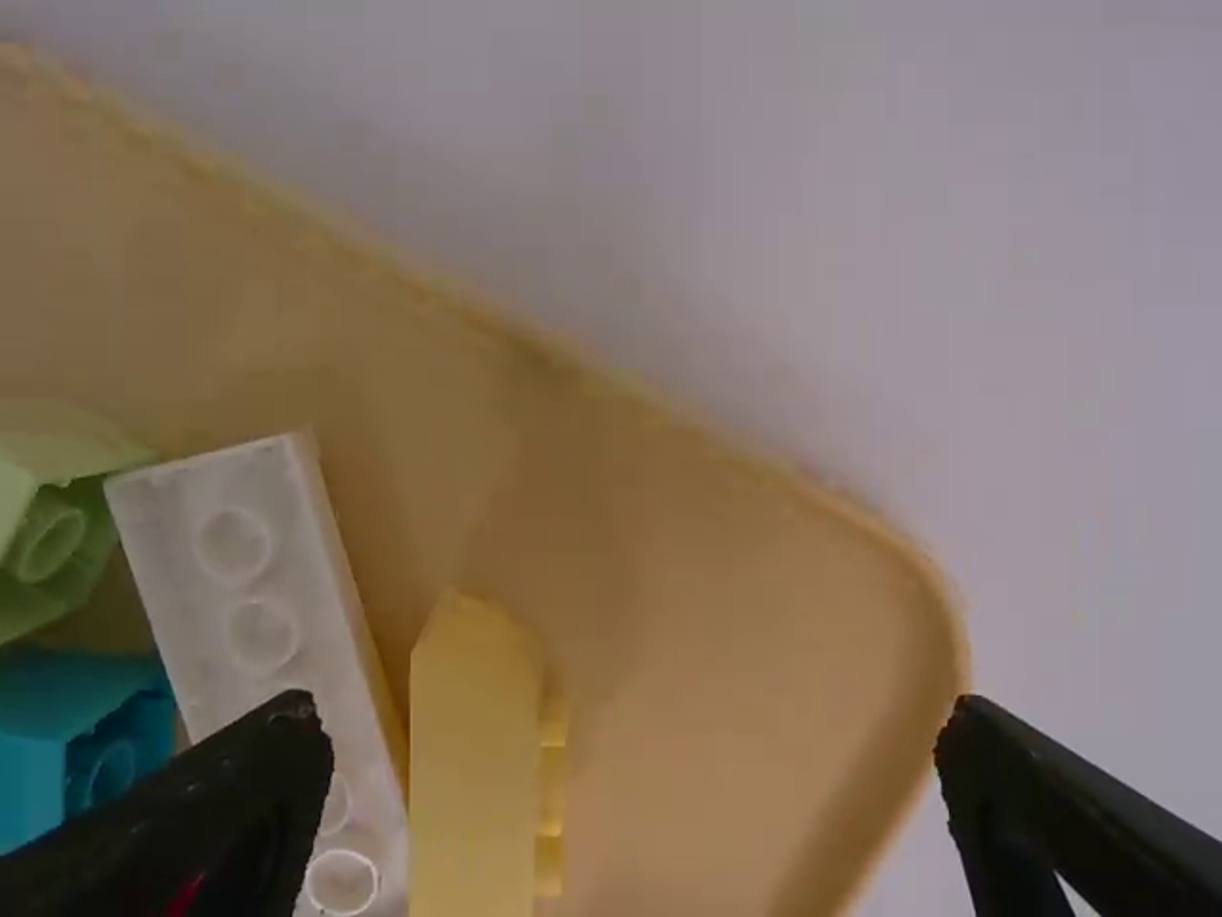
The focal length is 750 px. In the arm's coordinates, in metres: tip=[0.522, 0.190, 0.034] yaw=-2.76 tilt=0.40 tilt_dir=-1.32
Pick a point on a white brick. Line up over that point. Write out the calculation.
White brick: pixel (270, 633)
Spot straight below the gripper: (617, 629)
Error right in the picture ≈ -0.060 m
Error up in the picture ≈ 0.005 m
Picture right, in the arm's axes = (cos(yaw), sin(yaw)) = (cos(-2.76), sin(-2.76)) = (-0.928, -0.372)
Picture up, in the arm's axes = (-sin(yaw), cos(yaw)) = (0.372, -0.928)
Move = error right · picture right + error up · picture up = -0.060 · (-0.928, -0.372) + 0.005 · (0.372, -0.928) = (0.058, 0.018) m
Goal = tip + move = (0.522, 0.190) + (0.058, 0.018) = (0.580, 0.208) m
Distance to move = √(0.058² + 0.018²) = 0.061 m
Already lined up (within 0.02 m)? 0.061 ≥ 0.02, so no
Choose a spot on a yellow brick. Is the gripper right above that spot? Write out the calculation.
Yellow brick: pixel (474, 767)
Spot straight below the gripper: (617, 629)
Error right in the picture ≈ -0.022 m
Error up in the picture ≈ -0.013 m
Picture right, in the arm's axes = (cos(yaw), sin(yaw)) = (cos(-2.76), sin(-2.76)) = (-0.928, -0.372)
Picture up, in the arm's axes = (-sin(yaw), cos(yaw)) = (0.372, -0.928)
Move = error right · picture right + error up · picture up = -0.022 · (-0.928, -0.372) + (-0.013) · (0.372, -0.928) = (0.016, 0.020) m
Goal = tip + move = (0.522, 0.190) + (0.016, 0.020) = (0.538, 0.210) m
Distance to move = √(0.016² + 0.020²) = 0.026 m
Lined up (within 0.02 m)? 0.026 ≥ 0.02, so no
